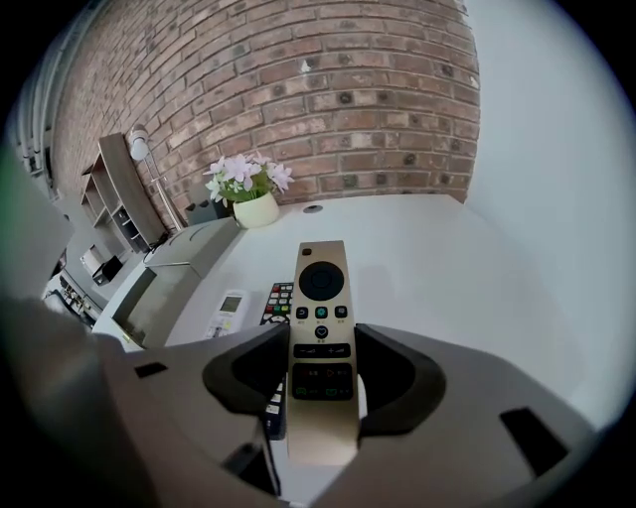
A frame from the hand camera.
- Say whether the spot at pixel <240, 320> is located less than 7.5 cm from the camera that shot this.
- No.
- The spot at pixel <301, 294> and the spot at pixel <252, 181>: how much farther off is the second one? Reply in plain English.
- The difference in camera distance, the spot at pixel <252, 181> minus the spot at pixel <301, 294>, is 22.4 cm.
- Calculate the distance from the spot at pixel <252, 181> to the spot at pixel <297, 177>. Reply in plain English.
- The segment joining the spot at pixel <252, 181> and the spot at pixel <297, 177> has a length of 15.6 cm.
